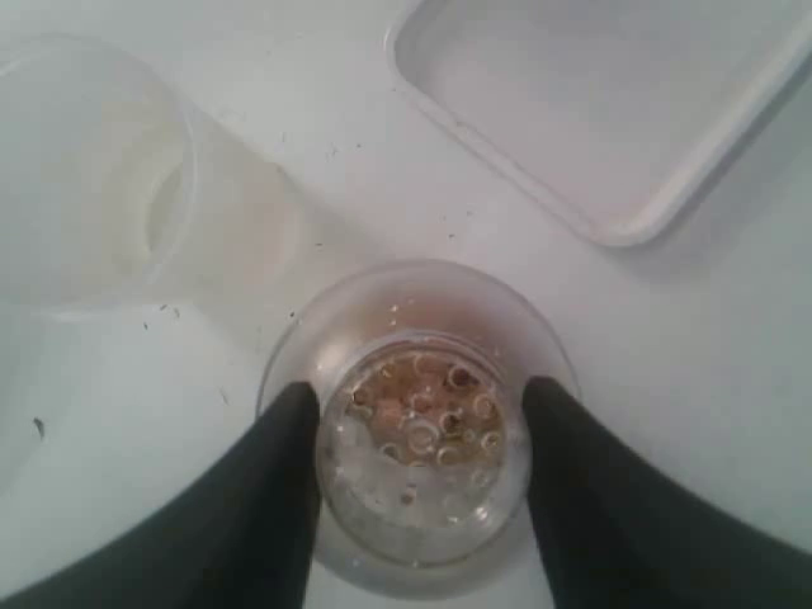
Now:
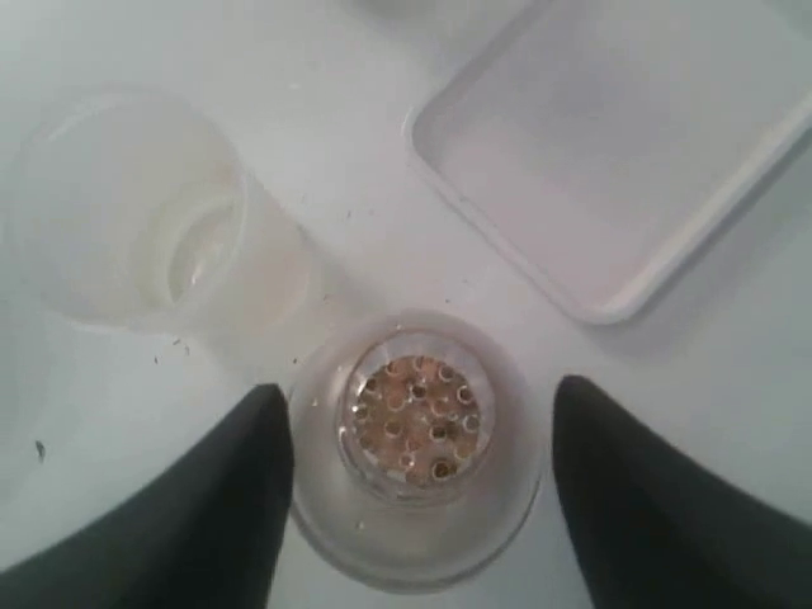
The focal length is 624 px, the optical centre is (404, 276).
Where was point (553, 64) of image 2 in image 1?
out of view
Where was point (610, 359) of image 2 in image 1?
[634, 285]
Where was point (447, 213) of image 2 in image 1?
[442, 139]
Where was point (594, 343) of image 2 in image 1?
[615, 268]
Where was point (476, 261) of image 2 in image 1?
[478, 190]
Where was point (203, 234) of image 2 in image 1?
[177, 186]
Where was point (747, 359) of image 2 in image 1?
[788, 271]
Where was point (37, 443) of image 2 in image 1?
[35, 420]
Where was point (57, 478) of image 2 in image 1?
[60, 456]
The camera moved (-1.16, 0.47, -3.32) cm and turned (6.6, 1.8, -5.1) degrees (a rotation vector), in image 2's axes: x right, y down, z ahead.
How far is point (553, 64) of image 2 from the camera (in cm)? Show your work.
Same point in image 1: out of view, so can't triangulate
Estimated depth ≈ 40.2 cm
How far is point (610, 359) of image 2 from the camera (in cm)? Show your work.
Same point in image 1: (634, 285)
Lens distortion: small
Without the rotation = (634, 285) rotated by (-6.6, -1.8, 5.1) degrees = (609, 376)
Disparity in y = 376 - 359 = 17 px
Pixels from centre = 376 - 276 = 100 px
Depth = (focal length * move down - pixels from centre * move ahead) / disparity = (624 * 0.47 - 100 * (-3.32)) / 17 = (293.28 - (-332)) / 17 = 625.28 / 17 = 36.8 cm
